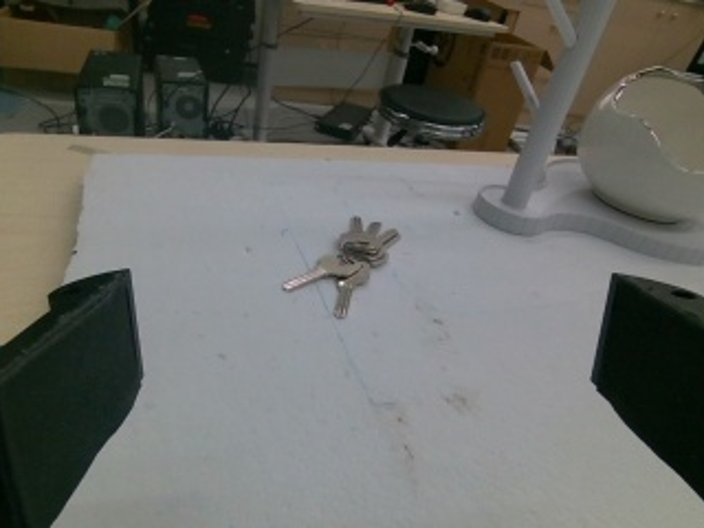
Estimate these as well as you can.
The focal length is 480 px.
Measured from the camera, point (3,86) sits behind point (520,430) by 1.86 meters.
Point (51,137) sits 0.40 meters from the camera.
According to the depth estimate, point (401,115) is 1.31 meters from the camera.
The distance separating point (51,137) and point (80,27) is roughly 1.97 meters.
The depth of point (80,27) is 1.93 meters.
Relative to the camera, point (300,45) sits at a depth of 1.79 meters.
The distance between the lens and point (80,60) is 1.98 meters.
